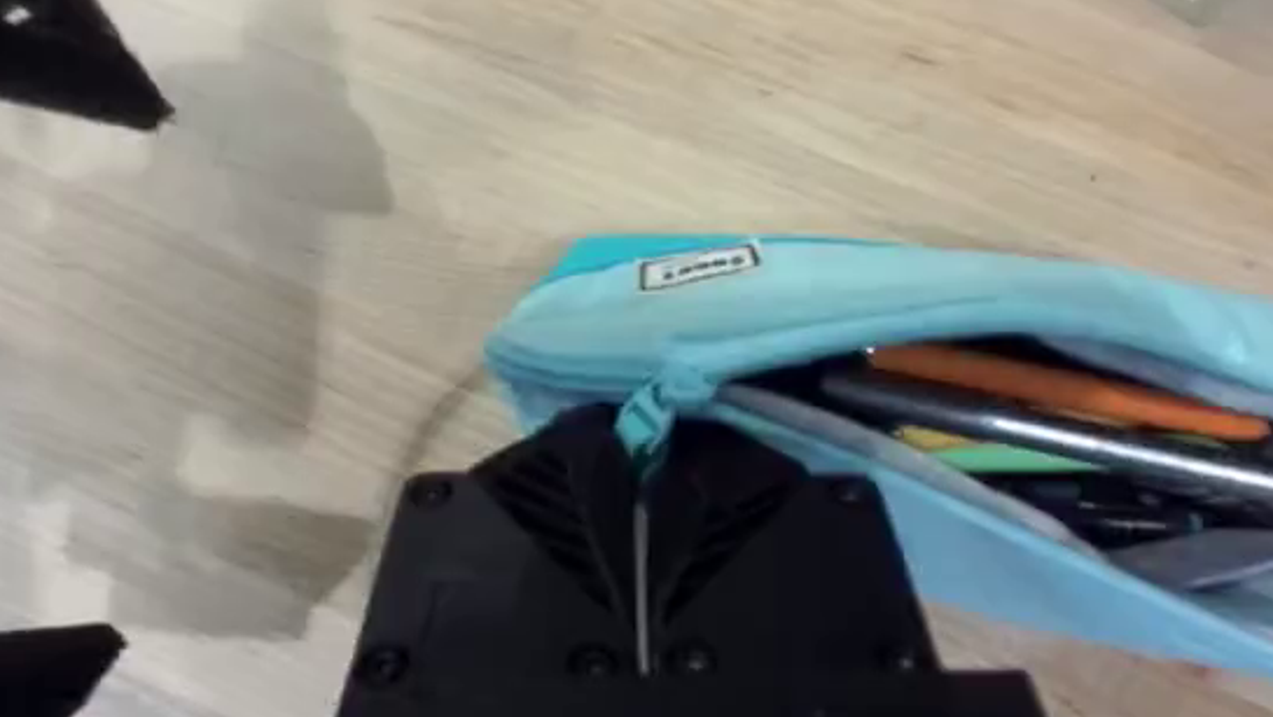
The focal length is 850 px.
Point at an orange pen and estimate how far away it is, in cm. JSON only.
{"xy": [1045, 391], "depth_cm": 22.3}
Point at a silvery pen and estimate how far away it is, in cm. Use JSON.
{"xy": [1091, 444], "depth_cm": 22.4}
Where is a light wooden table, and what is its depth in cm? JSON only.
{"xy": [648, 99], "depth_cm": 27.7}
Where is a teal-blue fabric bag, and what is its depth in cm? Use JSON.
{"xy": [902, 330], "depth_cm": 19.3}
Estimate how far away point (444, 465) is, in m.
0.275
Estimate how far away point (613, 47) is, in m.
0.278
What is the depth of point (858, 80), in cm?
27.4
